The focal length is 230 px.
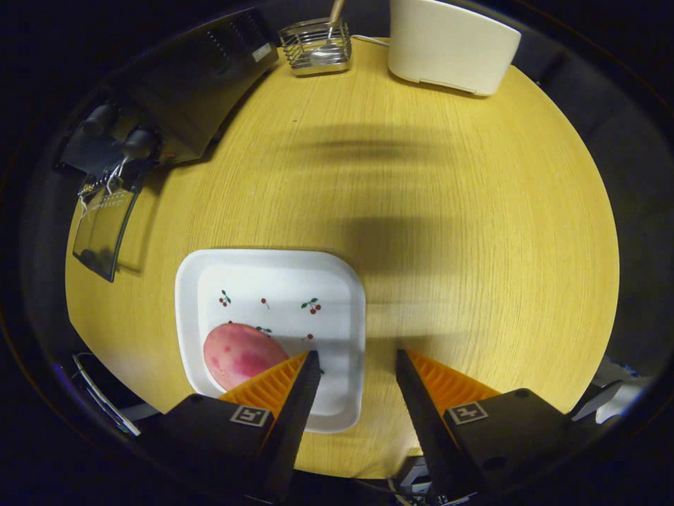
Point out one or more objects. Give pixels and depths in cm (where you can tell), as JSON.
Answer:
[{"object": "white appliance", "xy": [450, 46]}, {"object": "white square plate", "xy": [278, 280], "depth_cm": 16.1}]

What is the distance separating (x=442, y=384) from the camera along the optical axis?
8.5 centimetres

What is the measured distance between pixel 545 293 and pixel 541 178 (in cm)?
11.5

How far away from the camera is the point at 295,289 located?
0.519 feet

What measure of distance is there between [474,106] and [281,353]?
30.9 cm

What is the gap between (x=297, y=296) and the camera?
157mm

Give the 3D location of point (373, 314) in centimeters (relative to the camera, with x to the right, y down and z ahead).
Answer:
(2.4, 4.7, 14.7)

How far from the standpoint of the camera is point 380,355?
14.3 centimetres

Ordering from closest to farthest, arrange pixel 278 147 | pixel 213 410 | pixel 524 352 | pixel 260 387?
pixel 213 410 < pixel 260 387 < pixel 524 352 < pixel 278 147

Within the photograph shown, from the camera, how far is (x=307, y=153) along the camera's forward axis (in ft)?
0.57

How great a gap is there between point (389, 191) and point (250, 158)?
0.13m

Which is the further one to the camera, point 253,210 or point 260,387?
point 253,210

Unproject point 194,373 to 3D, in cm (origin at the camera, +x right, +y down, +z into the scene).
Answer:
(-13.7, 12.3, 15.3)

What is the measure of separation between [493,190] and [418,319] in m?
0.12

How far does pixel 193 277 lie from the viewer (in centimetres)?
17.3

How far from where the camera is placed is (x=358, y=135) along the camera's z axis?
0.17m

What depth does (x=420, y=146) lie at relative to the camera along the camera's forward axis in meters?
0.16

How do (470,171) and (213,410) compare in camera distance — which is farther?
(470,171)
